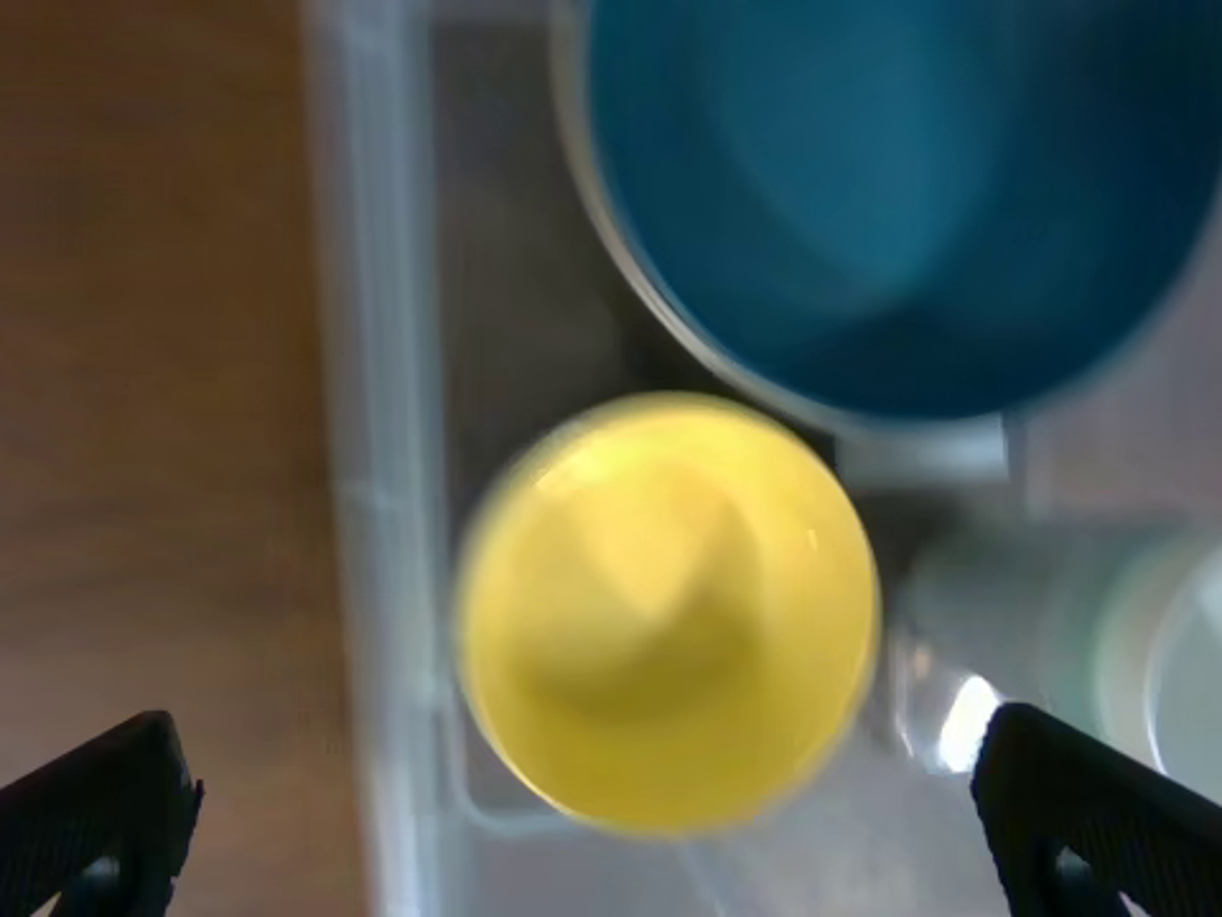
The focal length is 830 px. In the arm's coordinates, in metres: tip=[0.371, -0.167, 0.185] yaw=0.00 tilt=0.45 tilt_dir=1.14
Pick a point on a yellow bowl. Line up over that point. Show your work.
Yellow bowl: at (668, 584)
Where the gripper would land: (478, 532)
Error right in the image: about 0.066 m
Error up in the image: about -0.019 m
Image right, in the arm's axes = (cos(yaw), sin(yaw)) = (cos(0.00), sin(0.00)) = (1.000, 0.000)
Image up, in the arm's axes = (-sin(yaw), cos(yaw)) = (0.000, 1.000)
Move = error right * image right + error up * image up = 0.066 * (1.000, 0.000) + (-0.019) * (0.000, 1.000) = (0.066, -0.019) m
Goal = tip + move = (0.371, -0.167) + (0.066, -0.019) = (0.437, -0.186) m
Distance to move = sqrt(0.066^2 + (-0.019)^2) = 0.069 m
Lined up before the move (within 0.02 m)? 0.069 >= 0.02, so no
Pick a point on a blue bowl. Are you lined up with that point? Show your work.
Blue bowl: at (905, 174)
Where the gripper would land: (478, 532)
Error right in the image: about 0.139 m
Error up in the image: about 0.121 m
Image right, in the arm's axes = (cos(yaw), sin(yaw)) = (cos(0.00), sin(0.00)) = (1.000, 0.000)
Image up, in the arm's axes = (-sin(yaw), cos(yaw)) = (0.000, 1.000)
Move = error right * image right + error up * image up = 0.139 * (1.000, 0.000) + 0.121 * (0.000, 1.000) = (0.139, 0.121) m
Goal = tip + move = (0.371, -0.167) + (0.139, 0.121) = (0.510, -0.046) m
Distance to move = sqrt(0.139^2 + 0.121^2) = 0.184 m
Lined up (within 0.02 m)? 0.184 >= 0.02, so no
